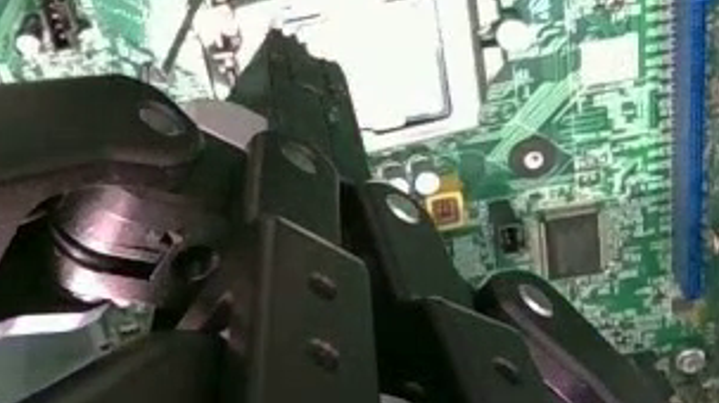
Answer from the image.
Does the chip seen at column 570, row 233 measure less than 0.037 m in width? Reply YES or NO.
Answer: YES
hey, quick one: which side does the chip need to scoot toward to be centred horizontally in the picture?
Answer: left
